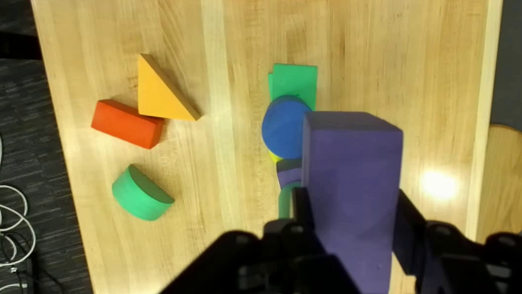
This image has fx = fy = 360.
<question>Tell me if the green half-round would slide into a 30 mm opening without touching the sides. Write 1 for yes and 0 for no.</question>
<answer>0</answer>
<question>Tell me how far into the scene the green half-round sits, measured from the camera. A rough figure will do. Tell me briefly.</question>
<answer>The camera is 477 mm from the green half-round.</answer>
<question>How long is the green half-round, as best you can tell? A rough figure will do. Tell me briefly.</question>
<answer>Maybe 76 mm.</answer>
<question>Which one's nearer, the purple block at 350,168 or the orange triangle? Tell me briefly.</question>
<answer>The purple block is in front.</answer>
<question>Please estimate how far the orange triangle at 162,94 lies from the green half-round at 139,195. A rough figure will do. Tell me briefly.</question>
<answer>Somewhere around 136 mm.</answer>
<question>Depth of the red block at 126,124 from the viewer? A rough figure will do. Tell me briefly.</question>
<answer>Estimated at 452 mm.</answer>
